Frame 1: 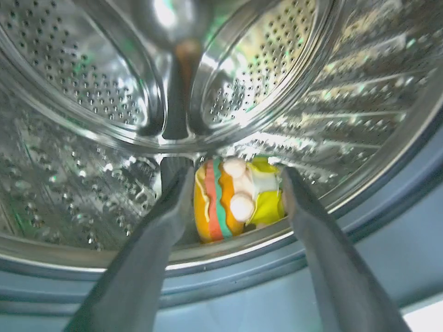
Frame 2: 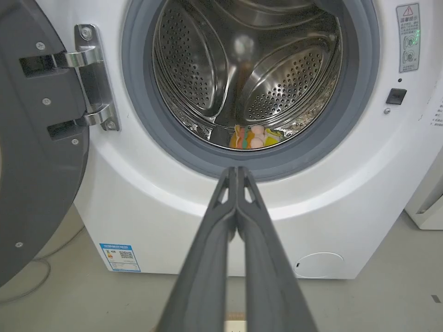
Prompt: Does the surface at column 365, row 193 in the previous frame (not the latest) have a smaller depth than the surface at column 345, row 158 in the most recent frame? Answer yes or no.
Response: Yes

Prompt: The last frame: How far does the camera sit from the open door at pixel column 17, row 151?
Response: 26.6 centimetres

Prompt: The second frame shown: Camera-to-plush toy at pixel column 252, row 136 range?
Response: 56.1 centimetres

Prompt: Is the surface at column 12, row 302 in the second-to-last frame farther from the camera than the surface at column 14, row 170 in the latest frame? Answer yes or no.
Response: No

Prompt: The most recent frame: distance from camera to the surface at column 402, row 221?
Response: 72.3 centimetres

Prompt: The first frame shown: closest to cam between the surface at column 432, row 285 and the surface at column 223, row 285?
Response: The surface at column 432, row 285

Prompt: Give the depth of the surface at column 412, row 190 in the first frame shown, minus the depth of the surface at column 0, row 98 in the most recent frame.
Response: -8.0 centimetres

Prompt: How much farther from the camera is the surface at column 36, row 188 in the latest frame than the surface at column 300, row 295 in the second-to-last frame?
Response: 10.1 centimetres

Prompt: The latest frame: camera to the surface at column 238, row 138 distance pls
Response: 56.5 centimetres

